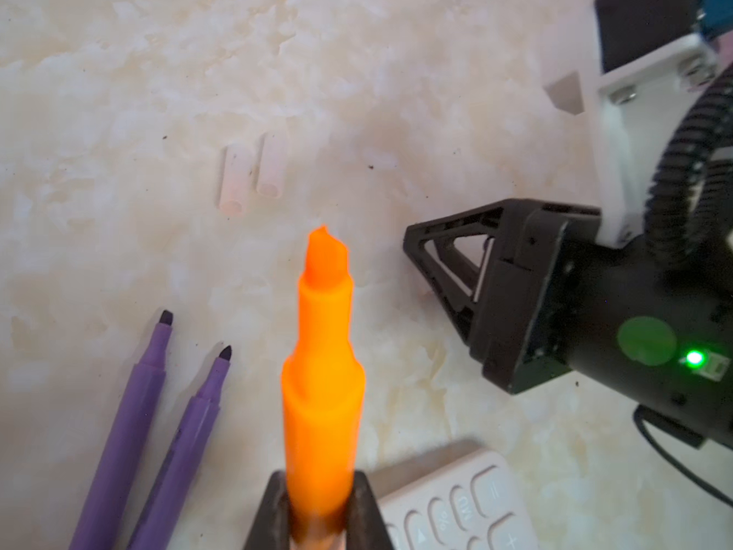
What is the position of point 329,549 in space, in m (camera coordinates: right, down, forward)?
(-0.009, 0.056, 0.079)

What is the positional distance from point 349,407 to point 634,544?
26.4cm

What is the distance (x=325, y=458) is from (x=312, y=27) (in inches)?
11.64

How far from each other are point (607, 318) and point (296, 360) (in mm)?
126

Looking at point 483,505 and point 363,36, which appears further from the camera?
point 363,36

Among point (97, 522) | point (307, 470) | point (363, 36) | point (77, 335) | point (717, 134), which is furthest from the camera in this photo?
point (363, 36)

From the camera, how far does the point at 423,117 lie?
0.288 meters

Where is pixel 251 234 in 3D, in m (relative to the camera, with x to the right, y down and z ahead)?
(-0.068, -0.022, 0.207)

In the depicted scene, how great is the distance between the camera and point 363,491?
0.078m

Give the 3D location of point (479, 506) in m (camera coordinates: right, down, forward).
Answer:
(0.054, 0.107, 0.189)

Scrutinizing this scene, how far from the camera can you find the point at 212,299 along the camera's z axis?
0.186 metres

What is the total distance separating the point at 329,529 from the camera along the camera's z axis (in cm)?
7.7

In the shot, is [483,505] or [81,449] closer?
[81,449]

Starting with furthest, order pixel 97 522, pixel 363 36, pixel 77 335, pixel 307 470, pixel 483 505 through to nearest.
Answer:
pixel 363 36 → pixel 483 505 → pixel 77 335 → pixel 97 522 → pixel 307 470

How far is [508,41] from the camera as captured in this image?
359 millimetres

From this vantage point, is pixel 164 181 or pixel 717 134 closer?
pixel 717 134

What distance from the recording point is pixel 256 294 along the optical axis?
0.646ft

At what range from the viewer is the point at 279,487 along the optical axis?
3.05 inches

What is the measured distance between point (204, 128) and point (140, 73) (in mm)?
51

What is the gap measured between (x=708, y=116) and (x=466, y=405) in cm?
16.1

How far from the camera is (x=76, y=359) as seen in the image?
0.505ft

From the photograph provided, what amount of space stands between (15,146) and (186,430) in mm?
168

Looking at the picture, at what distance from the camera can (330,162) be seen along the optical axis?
0.244 m
